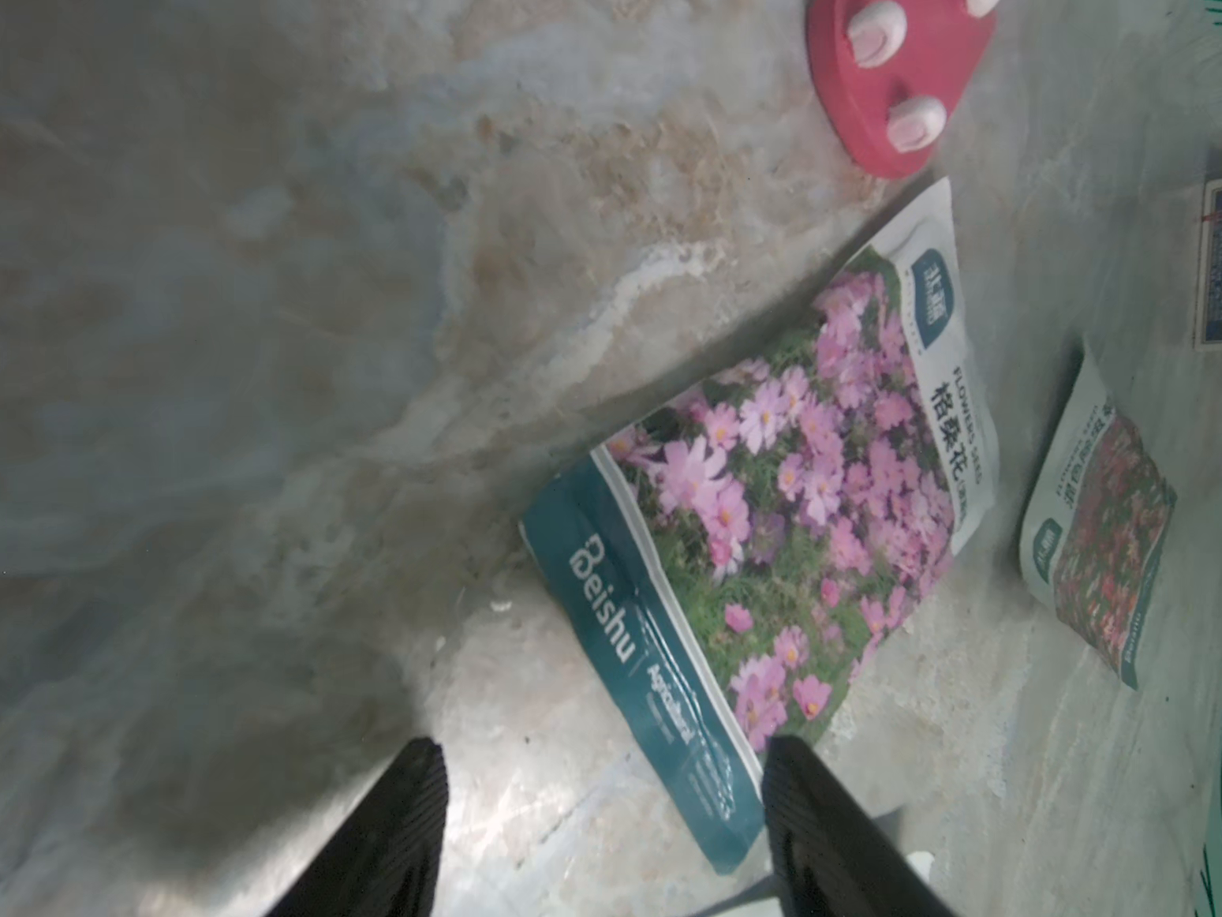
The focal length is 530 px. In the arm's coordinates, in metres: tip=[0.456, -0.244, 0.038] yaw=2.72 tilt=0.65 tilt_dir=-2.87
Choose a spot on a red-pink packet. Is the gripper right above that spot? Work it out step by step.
Red-pink packet: at (1100, 530)
Spot straight below the gripper: (545, 692)
Gap right in the image ≈ 0.294 m
Gap up in the image ≈ 0.005 m
Image right, in the arm's axes = (cos(yaw), sin(yaw)) = (cos(2.72), sin(2.72)) = (-0.912, 0.409)
Image up, in the arm's axes = (-sin(yaw), cos(yaw)) = (-0.409, -0.912)
Move = gap right × image right + gap up × image up = 0.294 × (-0.912, 0.409) + 0.005 × (-0.409, -0.912) = (-0.270, 0.116) m
New position = tip + move = (0.456, -0.244) + (-0.270, 0.116) = (0.186, -0.128) m
Length of the move = √((-0.270)² + 0.116²) = 0.294 m
Lined up (within 0.02 m)? 0.294 ≥ 0.02, so no
